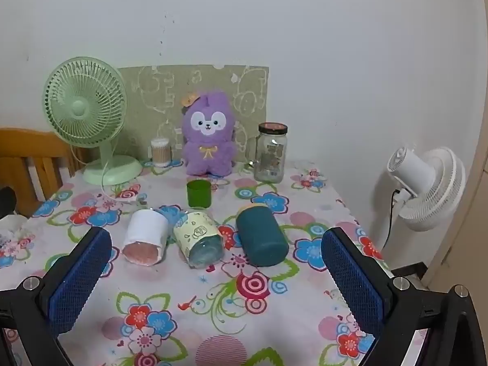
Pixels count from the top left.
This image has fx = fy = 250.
Input: If the green cup slid into the green fan at pixel (84, 98), which way would the green fan at pixel (84, 98) get knocked from the camera's view, left or right?
Output: left
Input: To tow the purple plush farther from the white fan at pixel (432, 179), which way should the robot drag it, right or left?
Output: left
Input: If this shot were displayed unmirrored, unlike a selfie preview, is the green cup on the left or right of the green fan at pixel (84, 98)?
Output: right
Input: Would pulling the white fan at pixel (432, 179) to the right bring it closer to the centre of the photo?
Output: no
